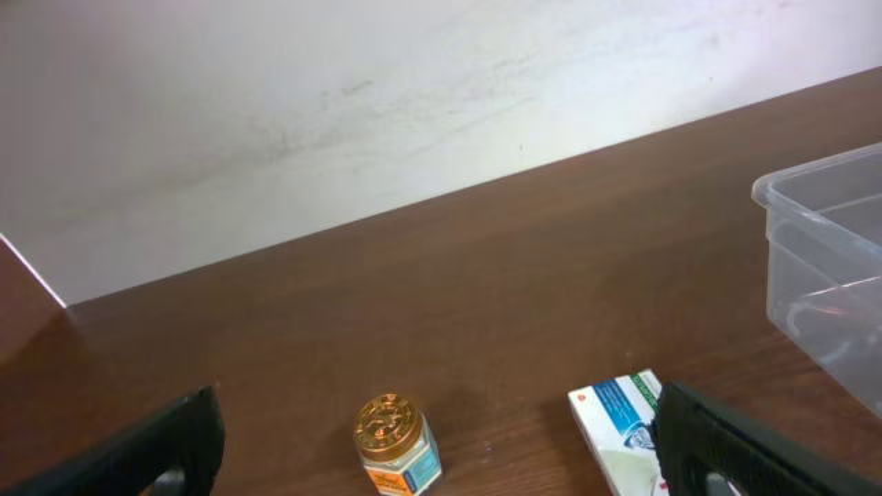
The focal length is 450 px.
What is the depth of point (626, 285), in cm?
36.8
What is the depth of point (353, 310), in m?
0.441
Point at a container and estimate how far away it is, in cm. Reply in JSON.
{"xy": [819, 197], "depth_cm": 26.7}
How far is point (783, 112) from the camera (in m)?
0.566
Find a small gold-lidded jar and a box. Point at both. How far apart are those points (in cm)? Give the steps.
Small gold-lidded jar: at (393, 438), depth ≈ 23.6 cm
Box: at (613, 405), depth ≈ 24.6 cm
Gap in the image plane ≈ 12.1 cm
Depth gap = 24.6 - 23.6 = 1.0 cm
Total distance = √(gap in the image plane² + depth gap²) = √(12.1² + 1.0²) = 12.1 cm
